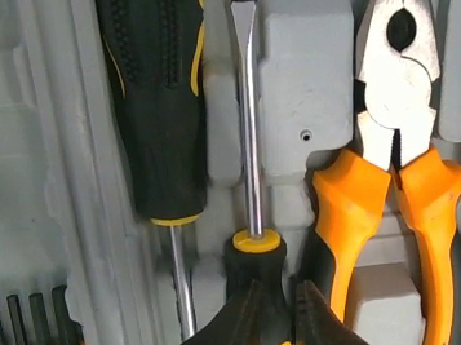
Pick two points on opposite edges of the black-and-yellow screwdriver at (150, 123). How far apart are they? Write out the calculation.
Real size: about 2.2 cm
Endpoints: (119, 127), (204, 117)
Size in pixels = sqrt((204 - 119)^2 + (127 - 117)^2) = 86 px
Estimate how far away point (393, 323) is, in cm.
17.0
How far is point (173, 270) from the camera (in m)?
0.15
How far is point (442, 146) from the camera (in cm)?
16.3
